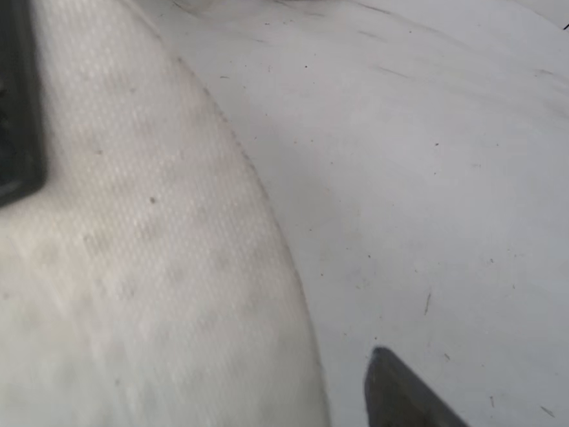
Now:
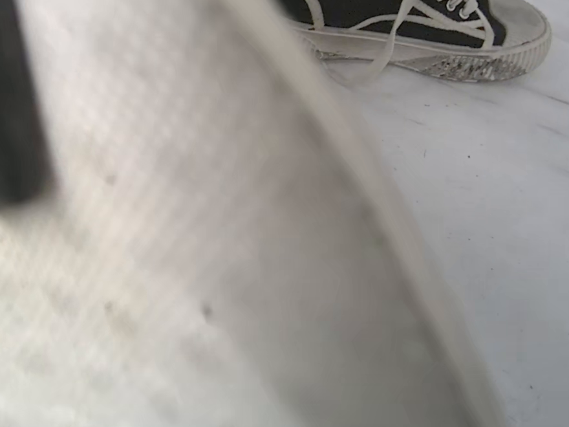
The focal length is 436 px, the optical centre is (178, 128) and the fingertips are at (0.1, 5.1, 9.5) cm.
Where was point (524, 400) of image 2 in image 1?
[364, 268]
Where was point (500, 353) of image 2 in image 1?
[344, 234]
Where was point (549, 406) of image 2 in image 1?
[383, 268]
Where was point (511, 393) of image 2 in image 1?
[354, 265]
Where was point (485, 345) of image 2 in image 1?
[332, 230]
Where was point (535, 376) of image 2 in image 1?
[371, 246]
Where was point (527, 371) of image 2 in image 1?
[365, 243]
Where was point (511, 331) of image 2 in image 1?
[351, 213]
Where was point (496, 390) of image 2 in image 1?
[340, 266]
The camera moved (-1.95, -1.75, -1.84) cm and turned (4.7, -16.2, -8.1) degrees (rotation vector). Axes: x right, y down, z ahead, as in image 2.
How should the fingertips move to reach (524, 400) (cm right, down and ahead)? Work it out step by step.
Match in image 1: (364, 268)
Lens distortion: small, but non-square pixels can throw off triangulation
Depth by eye ≈ 24.2 cm
Right of the camera ≈ 19.3 cm
Down from the camera ≈ 14.1 cm
From the fingertips = (right, down, depth) - fingertips = (19.3, 14.1, 24.2) - (0.1, 5.1, 9.5) = (19.2, 9.0, 14.7) cm
If I closed now, would that point be between the fingertips? no
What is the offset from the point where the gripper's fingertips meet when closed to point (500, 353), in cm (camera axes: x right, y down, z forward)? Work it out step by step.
Match in image 1: (344, 234)
Lens distortion: small, but non-square pixels can throw off triangulation
Depth by eye ≈ 25.6 cm
Right of the camera ≈ 19.1 cm
Down from the camera ≈ 12.4 cm
From the fingertips = (right, down, depth) - fingertips = (19.1, 12.4, 25.6) - (0.1, 5.1, 9.5) = (19.0, 7.3, 16.1) cm
If I closed now, would that point be between the fingertips? no
